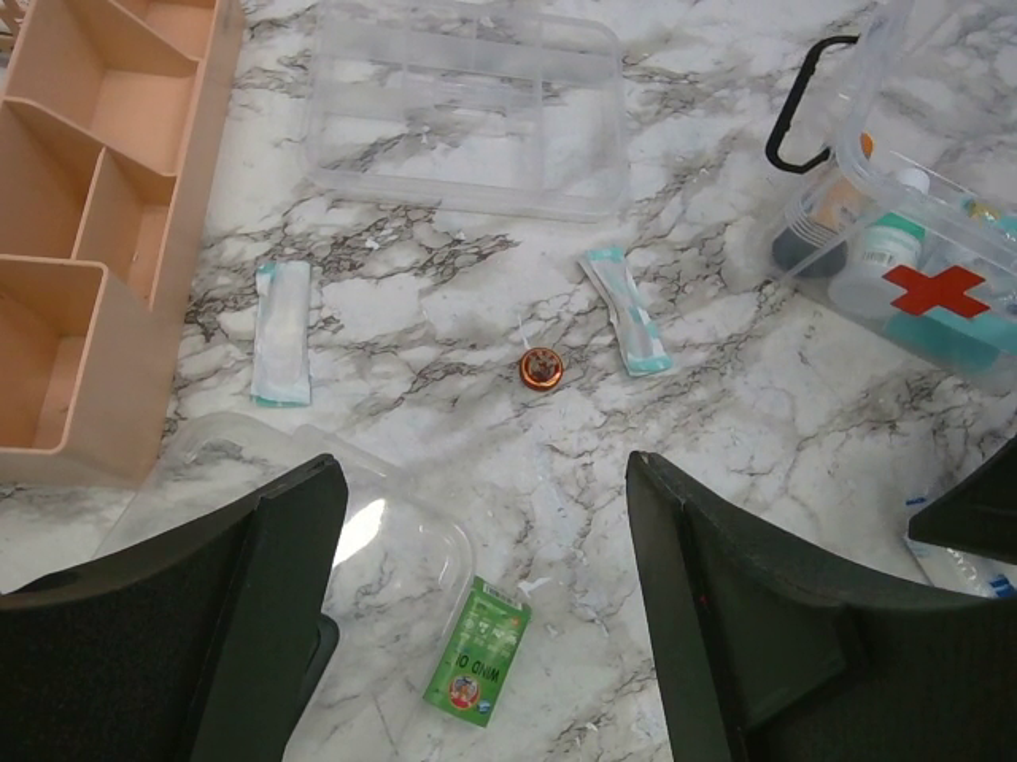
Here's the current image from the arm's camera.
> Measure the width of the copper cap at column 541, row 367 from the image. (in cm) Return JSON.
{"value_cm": 2.6}
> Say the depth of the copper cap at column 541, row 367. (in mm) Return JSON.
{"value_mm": 368}
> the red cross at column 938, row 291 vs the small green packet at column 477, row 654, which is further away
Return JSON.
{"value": "red cross"}
